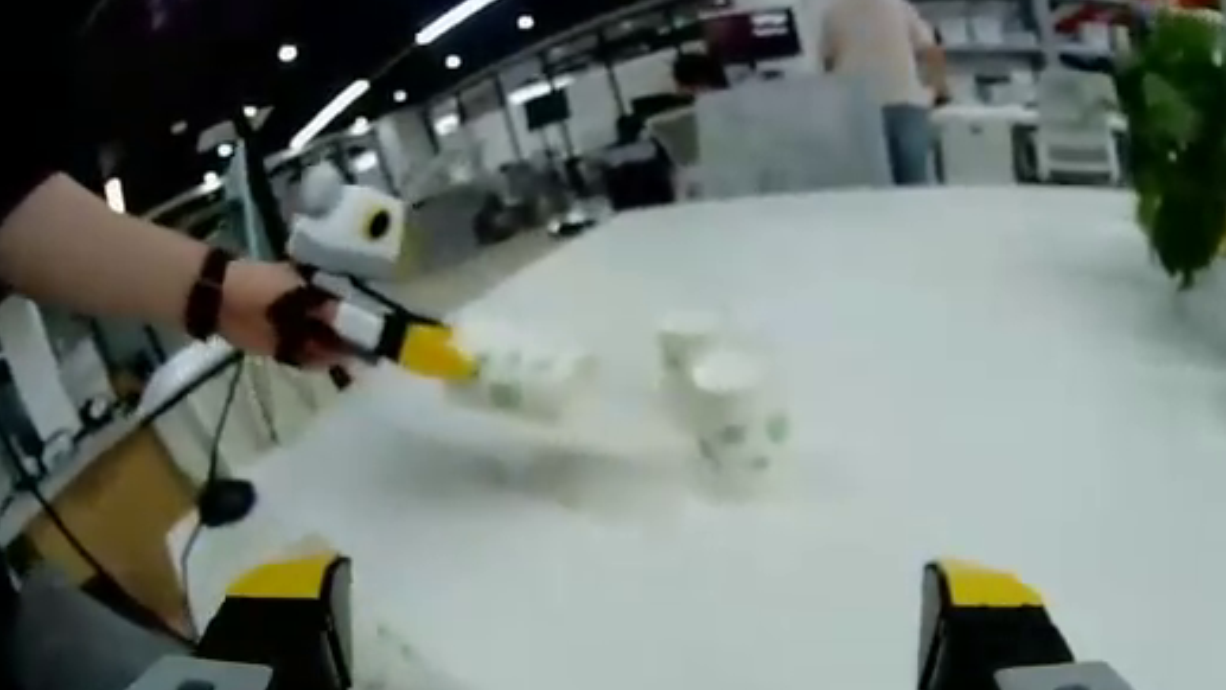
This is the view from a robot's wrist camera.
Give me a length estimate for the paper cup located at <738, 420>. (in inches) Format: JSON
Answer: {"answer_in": 3.2}
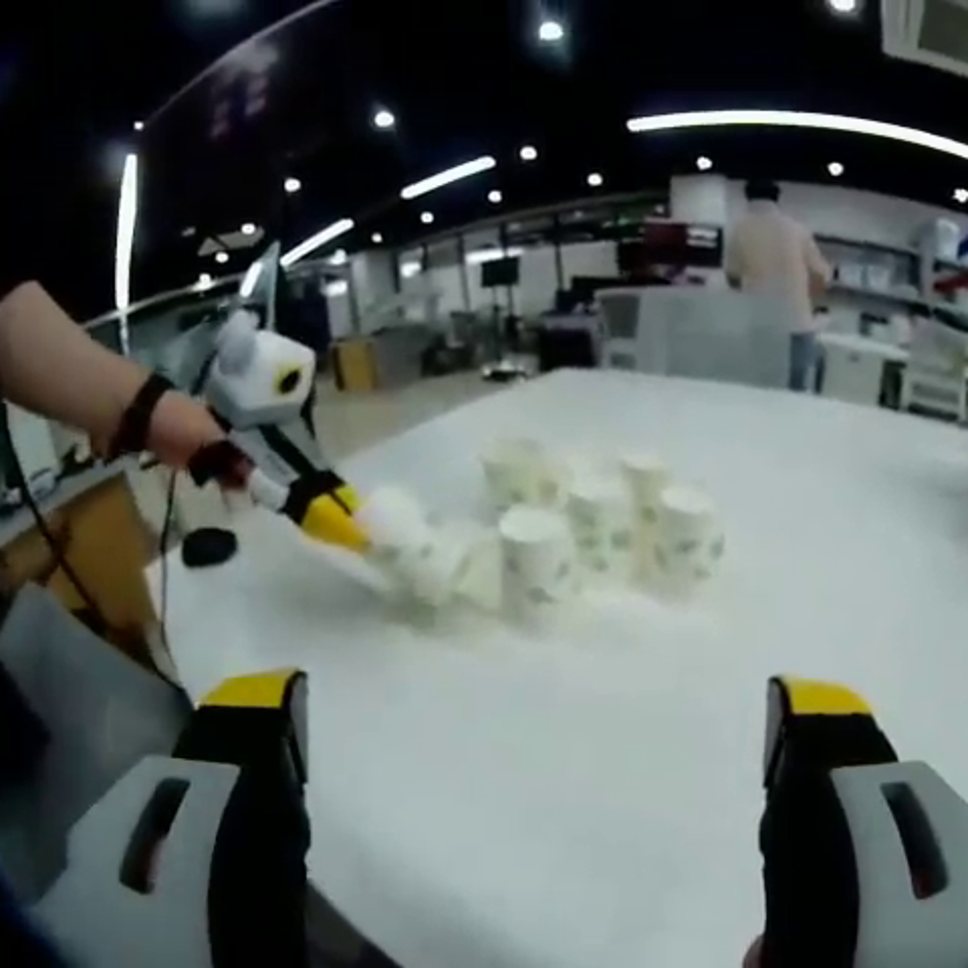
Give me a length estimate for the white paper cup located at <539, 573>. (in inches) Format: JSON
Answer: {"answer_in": 3.4}
